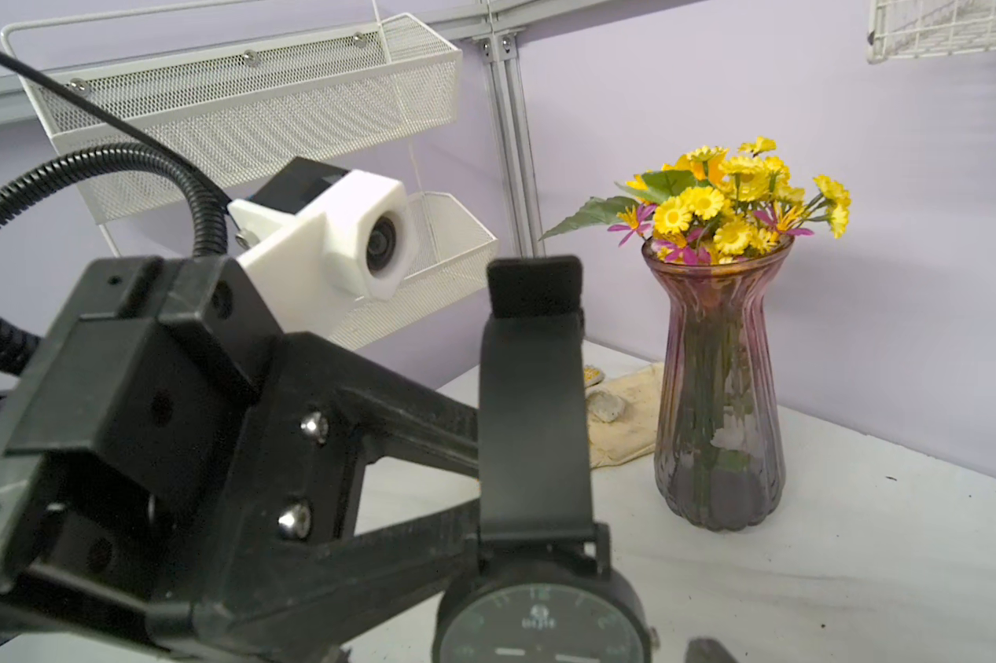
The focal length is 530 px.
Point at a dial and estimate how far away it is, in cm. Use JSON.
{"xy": [539, 646], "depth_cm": 9.2}
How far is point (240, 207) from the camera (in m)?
0.166
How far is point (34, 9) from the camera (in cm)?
42.9
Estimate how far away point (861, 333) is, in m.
0.478
